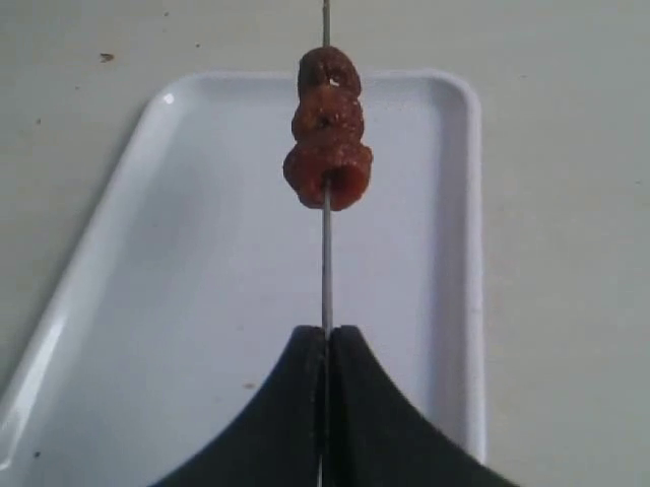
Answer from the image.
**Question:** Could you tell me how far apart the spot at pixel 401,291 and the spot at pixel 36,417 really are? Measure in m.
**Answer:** Roughly 0.165 meters.

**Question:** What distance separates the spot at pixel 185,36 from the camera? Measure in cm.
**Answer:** Estimated at 36.0 centimeters.

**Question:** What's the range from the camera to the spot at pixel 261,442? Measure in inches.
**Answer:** 2.8 inches.

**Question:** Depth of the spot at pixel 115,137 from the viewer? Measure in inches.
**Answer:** 12.2 inches, roughly.

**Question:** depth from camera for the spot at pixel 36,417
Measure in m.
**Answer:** That's 0.215 meters.

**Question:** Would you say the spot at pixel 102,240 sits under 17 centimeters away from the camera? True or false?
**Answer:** false

